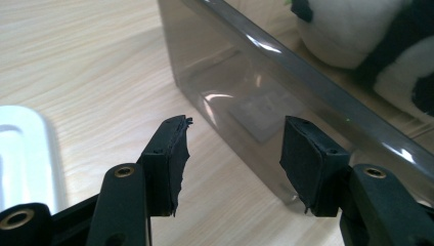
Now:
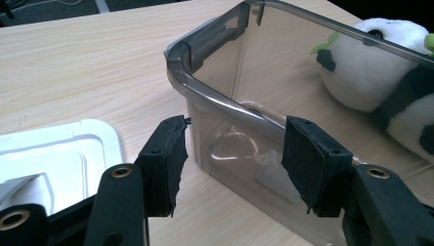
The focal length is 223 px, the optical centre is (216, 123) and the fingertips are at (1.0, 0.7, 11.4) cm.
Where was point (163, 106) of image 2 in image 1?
[108, 81]
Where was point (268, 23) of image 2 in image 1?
out of view
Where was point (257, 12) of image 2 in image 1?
out of view
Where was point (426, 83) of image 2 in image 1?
[423, 23]
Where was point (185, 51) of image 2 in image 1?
out of view
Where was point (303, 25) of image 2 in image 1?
out of view
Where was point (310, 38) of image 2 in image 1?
out of view
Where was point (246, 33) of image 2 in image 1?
out of view
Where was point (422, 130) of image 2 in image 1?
[415, 84]
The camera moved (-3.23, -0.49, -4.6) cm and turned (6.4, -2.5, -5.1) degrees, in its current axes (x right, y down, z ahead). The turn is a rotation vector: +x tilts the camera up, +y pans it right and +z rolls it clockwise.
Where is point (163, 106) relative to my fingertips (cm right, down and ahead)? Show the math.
In image 1: (108, 81)
Lens distortion: small
Corrected for the turn = (108, 81) rotated by (-6.4, 2.5, 5.1) degrees = (124, 98)
Disparity in x = 124 - 163 = -39 px
Pixels from centre = 124 - 216 = -92 px
Depth = (focal length * move right - pixels from centre * move ahead) / disparity = (223 * (-3.23) - (-92) * (-4.6)) / (-39) = (-720.29 - 423.2) / (-39) = -1143.49 / (-39) = 29.3 cm
Right of the camera ~ -7.1 cm
Down from the camera ~ -2.2 cm
Offset = (right, down, depth) - fingertips = (-7.1, -2.2, 29.3) - (1.0, 0.7, 11.4) = (-8.1, -2.9, 17.9) cm
Between the fingers? no
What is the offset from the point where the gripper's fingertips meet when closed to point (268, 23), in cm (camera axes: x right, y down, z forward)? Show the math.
In image 1: out of view, so can't triangulate
Estimated depth ~ 23.3 cm
Right of the camera = (x - centre x) * depth / focal length = (268 - 216) * 23.3 / 223 = 5.4 cm
Down from the camera = (y - centre y) * depth / focal length = (23 - 123) * 23.3 / 223 = -10.4 cm
Offset = (right, down, depth) - fingertips = (5.4, -10.4, 23.3) - (1.0, 0.7, 11.4) = (4.4, -11.1, 11.9) cm
Between the fingers? no
